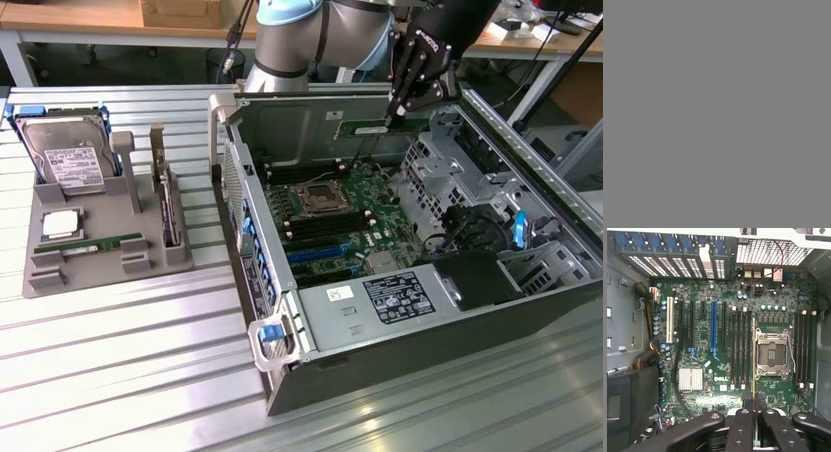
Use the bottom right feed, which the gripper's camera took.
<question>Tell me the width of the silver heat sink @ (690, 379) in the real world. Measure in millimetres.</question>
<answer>44 millimetres</answer>
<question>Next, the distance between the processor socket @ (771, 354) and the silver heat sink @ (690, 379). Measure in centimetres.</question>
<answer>16.5 centimetres</answer>
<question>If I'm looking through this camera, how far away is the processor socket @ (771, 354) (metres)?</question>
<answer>0.366 metres</answer>
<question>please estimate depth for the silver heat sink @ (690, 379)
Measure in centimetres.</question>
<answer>35.4 centimetres</answer>
